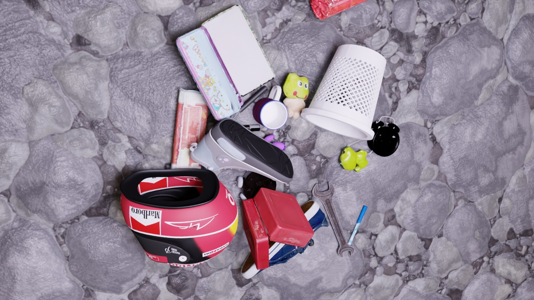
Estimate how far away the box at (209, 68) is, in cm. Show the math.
Opposite edges: (188, 32), (231, 115)
True size parallel to the image plane: about 22.5 cm
Size in pixels = sqrt((231 - 188)^2 + (115 - 32)^2) = 93 px
Focal length: about 380 px
Depth = focal length * true size / size in pixels = 380 * 22.5 / 93 = 91.9 cm
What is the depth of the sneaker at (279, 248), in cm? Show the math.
Opposite edges: (246, 279), (321, 209)
True size parallel to the image plane: about 29.2 cm
Size in pixels = sqrt((321 - 246)^2 + (279 - 209)^2) = 103 px
Depth = focal length * true size / size in pixels = 380 * 29.2 / 103 = 107.7 cm
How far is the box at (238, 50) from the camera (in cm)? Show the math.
Opposite edges: (218, 13), (259, 86)
True size parallel to the image plane: about 21.0 cm
Size in pixels = sqrt((259 - 218)^2 + (86 - 13)^2) = 84 px
Depth = focal length * true size / size in pixels = 380 * 21.0 / 84 = 95.0 cm
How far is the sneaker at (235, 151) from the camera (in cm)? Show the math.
Opposite edges: (207, 132), (287, 183)
True size parallel to the image plane: about 24.0 cm
Size in pixels = sqrt((287 - 207)^2 + (183 - 132)^2) = 95 px
Depth = focal length * true size / size in pixels = 380 * 24.0 / 95 = 96.0 cm
